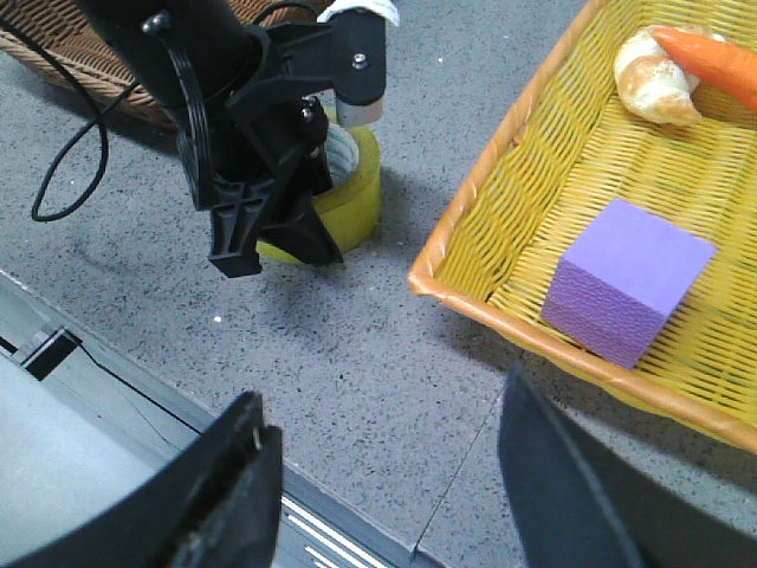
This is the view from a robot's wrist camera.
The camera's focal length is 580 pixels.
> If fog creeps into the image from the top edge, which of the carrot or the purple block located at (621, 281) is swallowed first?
The carrot.
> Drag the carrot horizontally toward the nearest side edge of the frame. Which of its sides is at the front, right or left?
Right.
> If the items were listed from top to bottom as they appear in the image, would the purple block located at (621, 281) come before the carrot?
No.
